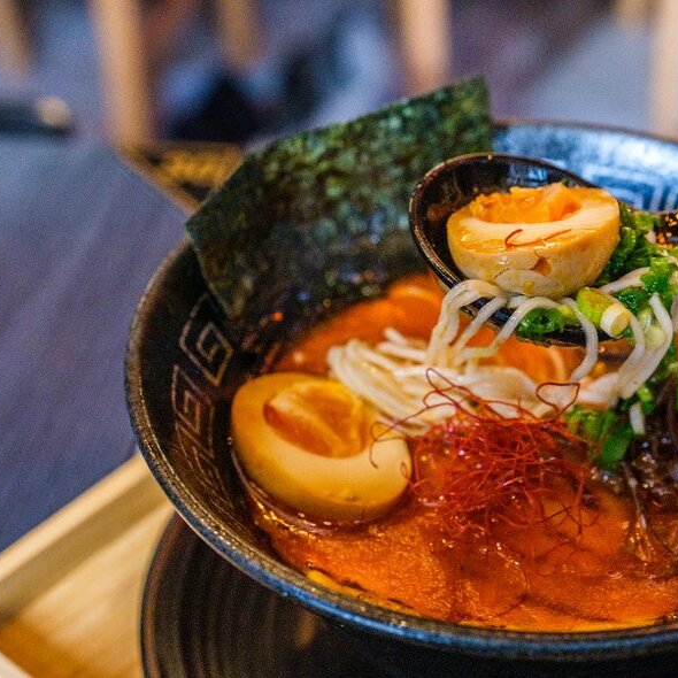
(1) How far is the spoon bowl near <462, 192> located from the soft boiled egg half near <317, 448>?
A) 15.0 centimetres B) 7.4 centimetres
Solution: B) 7.4 centimetres
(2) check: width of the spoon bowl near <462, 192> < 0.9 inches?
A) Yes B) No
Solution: B) No
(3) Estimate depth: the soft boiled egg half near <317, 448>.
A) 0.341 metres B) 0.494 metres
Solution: A) 0.341 metres
